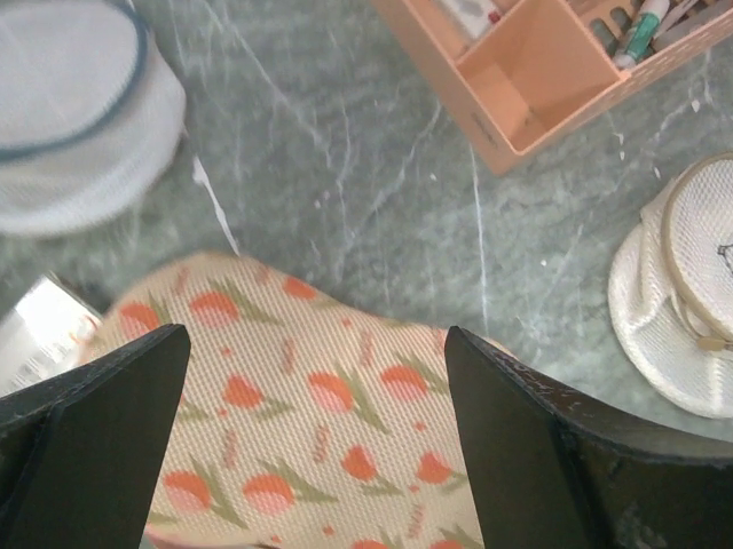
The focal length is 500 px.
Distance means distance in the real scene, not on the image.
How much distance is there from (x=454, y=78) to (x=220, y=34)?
189 mm

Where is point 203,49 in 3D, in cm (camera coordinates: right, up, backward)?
(-13.0, 17.9, -38.5)

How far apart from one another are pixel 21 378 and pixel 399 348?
0.772 feet

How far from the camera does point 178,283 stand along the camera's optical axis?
0.298 meters

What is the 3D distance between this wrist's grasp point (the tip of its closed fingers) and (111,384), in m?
0.063

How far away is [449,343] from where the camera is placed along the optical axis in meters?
0.146

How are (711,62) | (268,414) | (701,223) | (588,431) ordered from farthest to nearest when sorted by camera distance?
(711,62) → (701,223) → (268,414) → (588,431)

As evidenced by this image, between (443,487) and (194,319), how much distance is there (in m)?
0.181

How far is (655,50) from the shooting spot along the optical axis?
0.427 metres

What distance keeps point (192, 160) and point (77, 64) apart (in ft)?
0.324

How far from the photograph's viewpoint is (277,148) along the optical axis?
37.8 cm

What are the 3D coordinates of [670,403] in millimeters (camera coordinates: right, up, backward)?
(227, -96, -381)

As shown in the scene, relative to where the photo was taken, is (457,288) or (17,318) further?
(457,288)

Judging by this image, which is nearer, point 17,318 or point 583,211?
point 17,318

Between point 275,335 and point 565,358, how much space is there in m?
0.220

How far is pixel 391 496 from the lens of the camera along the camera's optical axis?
288 mm

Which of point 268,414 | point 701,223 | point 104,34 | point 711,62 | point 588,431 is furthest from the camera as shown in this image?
point 711,62

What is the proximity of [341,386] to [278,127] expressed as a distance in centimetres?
20.8

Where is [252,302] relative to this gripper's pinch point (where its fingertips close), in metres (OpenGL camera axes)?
(-0.054, 0.001, -0.148)

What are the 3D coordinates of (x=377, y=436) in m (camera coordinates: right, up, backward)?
(0.006, -0.094, -0.288)

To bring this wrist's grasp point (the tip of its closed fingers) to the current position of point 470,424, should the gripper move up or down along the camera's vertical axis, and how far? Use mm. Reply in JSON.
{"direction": "down", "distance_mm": 19}

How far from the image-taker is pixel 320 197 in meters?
0.375

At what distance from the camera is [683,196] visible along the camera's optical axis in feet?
1.252

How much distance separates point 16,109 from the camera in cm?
31.6

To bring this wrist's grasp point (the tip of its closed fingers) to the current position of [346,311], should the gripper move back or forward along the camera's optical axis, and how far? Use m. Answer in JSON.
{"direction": "forward", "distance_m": 0.157}

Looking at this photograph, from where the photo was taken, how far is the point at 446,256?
380 millimetres

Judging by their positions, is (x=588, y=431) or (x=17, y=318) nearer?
(x=588, y=431)
